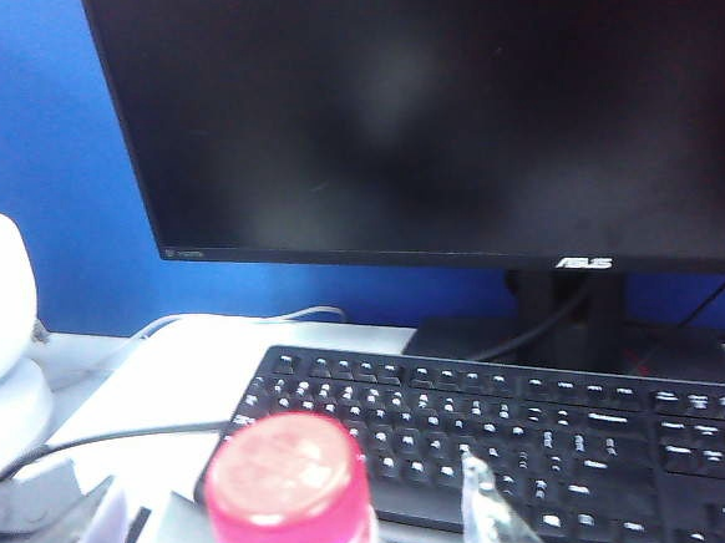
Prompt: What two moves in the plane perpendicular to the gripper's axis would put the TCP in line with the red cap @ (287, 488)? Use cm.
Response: Shift 0.5 cm left and 2.9 cm down.

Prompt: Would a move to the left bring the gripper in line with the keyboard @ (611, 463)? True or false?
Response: False

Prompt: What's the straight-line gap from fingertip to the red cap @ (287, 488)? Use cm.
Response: 3.5 cm, roughly.

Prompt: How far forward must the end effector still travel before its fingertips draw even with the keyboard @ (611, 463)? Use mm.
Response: About 177 mm along the axis.

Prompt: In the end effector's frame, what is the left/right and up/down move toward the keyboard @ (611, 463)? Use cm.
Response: Move 17.1 cm right and 21.4 cm down.

